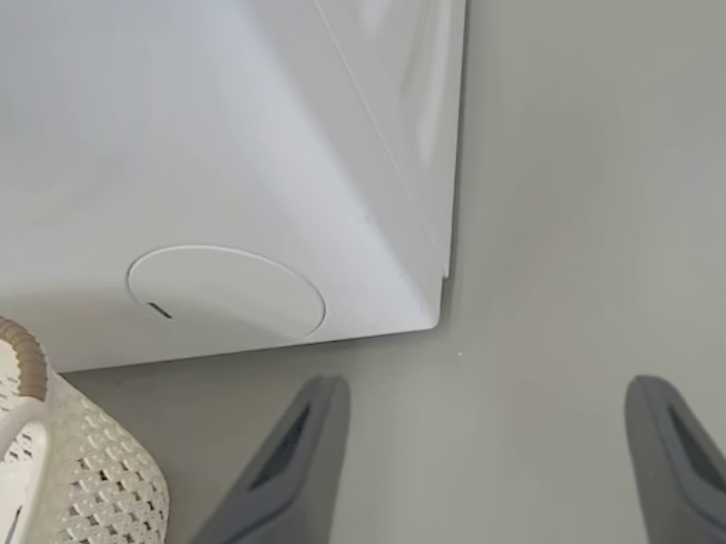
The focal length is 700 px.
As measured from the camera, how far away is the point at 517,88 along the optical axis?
52.0cm

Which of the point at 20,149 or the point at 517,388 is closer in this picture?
the point at 20,149

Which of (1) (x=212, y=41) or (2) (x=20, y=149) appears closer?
(1) (x=212, y=41)

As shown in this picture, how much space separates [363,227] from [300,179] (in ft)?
0.132

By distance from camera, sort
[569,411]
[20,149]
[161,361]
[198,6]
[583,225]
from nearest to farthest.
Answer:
[198,6] < [20,149] < [569,411] < [583,225] < [161,361]

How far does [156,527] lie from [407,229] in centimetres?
22.0

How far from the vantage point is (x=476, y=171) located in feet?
1.603

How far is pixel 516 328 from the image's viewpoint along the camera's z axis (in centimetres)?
40.8

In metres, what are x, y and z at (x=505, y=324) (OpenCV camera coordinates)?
(0.085, 0.032, 0.413)

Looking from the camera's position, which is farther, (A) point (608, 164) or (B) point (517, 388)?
(A) point (608, 164)

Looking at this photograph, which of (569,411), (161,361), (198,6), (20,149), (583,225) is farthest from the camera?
(161,361)

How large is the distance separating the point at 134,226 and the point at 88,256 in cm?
4.3

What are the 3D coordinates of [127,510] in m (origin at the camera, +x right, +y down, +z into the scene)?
(-0.122, 0.125, 0.384)

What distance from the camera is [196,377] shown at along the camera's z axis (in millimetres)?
485

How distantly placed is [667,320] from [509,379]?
0.094 m

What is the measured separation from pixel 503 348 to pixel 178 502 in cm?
21.5

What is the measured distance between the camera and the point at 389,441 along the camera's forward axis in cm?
40.3

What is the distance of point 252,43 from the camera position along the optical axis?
0.815 feet

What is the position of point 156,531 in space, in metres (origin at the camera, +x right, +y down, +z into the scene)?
(-0.114, 0.146, 0.409)

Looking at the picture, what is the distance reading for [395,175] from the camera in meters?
0.360

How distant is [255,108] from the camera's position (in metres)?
0.273

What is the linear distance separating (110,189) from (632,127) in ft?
1.071

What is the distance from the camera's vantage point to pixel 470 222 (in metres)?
0.465
